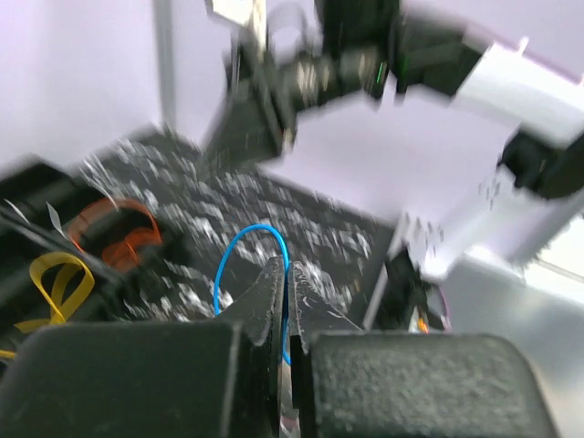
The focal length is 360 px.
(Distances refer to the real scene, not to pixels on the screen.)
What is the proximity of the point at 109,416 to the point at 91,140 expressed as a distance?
970mm

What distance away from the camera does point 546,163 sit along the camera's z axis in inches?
16.35

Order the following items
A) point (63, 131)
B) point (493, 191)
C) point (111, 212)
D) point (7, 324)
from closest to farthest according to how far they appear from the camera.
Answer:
1. point (493, 191)
2. point (7, 324)
3. point (111, 212)
4. point (63, 131)

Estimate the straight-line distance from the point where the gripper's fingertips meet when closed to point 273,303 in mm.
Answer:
52

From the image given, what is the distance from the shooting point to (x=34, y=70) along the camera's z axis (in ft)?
2.158

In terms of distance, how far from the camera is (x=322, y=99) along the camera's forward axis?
328 mm

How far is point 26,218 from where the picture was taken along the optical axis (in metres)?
0.612

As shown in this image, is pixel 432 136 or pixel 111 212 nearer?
pixel 111 212

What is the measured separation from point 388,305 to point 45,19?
820mm

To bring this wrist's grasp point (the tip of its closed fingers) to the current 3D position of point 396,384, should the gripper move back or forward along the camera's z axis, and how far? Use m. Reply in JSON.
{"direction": "back", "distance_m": 0.109}

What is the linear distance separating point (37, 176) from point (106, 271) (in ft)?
1.140

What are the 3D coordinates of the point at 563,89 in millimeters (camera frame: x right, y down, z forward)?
(275, -135, 358)

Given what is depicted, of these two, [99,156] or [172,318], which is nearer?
[172,318]

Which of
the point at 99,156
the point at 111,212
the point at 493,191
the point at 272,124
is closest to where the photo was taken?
the point at 272,124

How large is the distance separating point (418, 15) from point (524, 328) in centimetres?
67.6

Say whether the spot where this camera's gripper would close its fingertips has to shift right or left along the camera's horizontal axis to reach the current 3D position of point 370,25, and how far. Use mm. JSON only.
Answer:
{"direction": "right", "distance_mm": 68}

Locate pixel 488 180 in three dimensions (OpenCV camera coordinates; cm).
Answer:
(27.0, -5.8, 48.8)

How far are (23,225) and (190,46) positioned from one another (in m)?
0.580

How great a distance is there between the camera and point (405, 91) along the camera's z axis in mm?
343

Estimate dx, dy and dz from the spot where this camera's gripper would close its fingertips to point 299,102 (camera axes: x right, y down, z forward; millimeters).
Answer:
(8, -127, 170)

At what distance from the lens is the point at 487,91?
13.60 inches

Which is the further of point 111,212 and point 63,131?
point 63,131

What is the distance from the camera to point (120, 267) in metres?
0.649

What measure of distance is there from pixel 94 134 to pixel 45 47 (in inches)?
8.82

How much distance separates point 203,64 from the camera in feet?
2.986

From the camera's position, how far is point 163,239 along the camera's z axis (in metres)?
0.620

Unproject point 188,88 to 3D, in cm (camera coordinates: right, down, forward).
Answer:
(-28.8, -36.7, 97.4)
